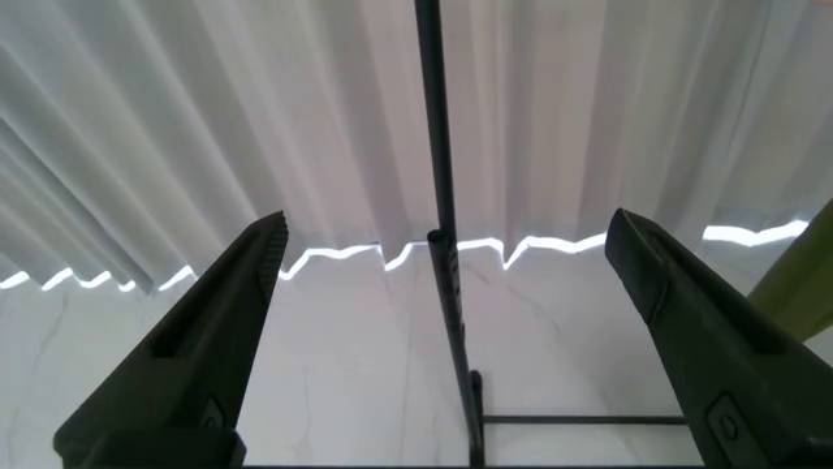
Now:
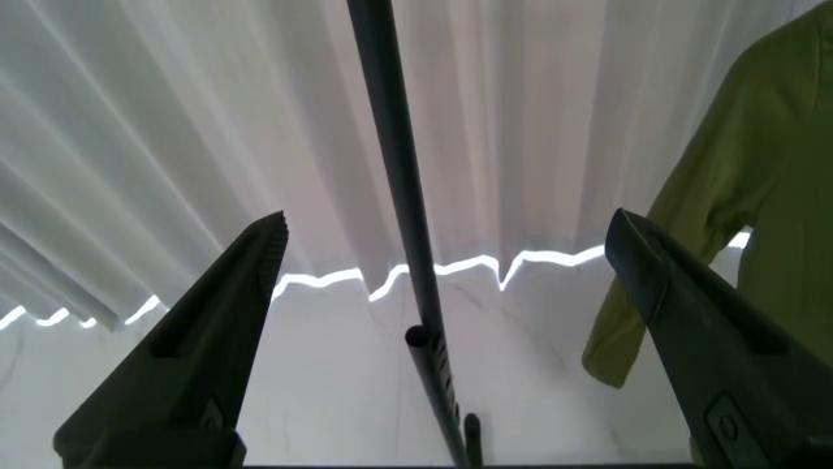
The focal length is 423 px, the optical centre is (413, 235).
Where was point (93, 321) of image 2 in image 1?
[132, 284]
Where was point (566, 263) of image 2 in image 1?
[568, 250]
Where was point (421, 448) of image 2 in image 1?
[428, 401]
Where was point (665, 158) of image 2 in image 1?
[659, 149]
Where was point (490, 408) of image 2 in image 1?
[492, 367]
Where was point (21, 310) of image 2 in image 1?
[68, 272]
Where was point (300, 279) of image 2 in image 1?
[322, 252]
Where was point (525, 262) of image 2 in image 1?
[529, 247]
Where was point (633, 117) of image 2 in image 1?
[629, 111]
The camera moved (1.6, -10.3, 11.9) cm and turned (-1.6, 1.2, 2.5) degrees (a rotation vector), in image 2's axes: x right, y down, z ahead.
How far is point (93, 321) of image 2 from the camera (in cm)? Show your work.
Same point in image 1: (132, 284)
Lens distortion: small
Corrected for the turn = (132, 284) rotated by (1.6, -1.2, -2.5) degrees = (122, 285)
Shift in y = 285 - 321 = -36 px
Pixels from centre = 285 - 235 = 50 px
Depth = (focal length * move down - pixels from centre * move ahead) / shift = (423 * (-10.3) - 50 * 11.9) / (-36) = (-4356.9 - 595) / (-36) = -4951.9 / (-36) = 137.6 cm
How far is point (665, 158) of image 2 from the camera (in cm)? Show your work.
Same point in image 1: (659, 149)
Lens distortion: small
Corrected for the turn = (659, 149) rotated by (1.6, -1.2, -2.5) degrees = (645, 127)
Shift in y = 127 - 158 = -31 px
Pixels from centre = 127 - 235 = -108 px
Depth = (focal length * move down - pixels from centre * move ahead) / shift = (423 * (-10.3) - (-108) * 11.9) / (-31) = (-4356.9 - (-1285.2)) / (-31) = -3071.7 / (-31) = 99.1 cm
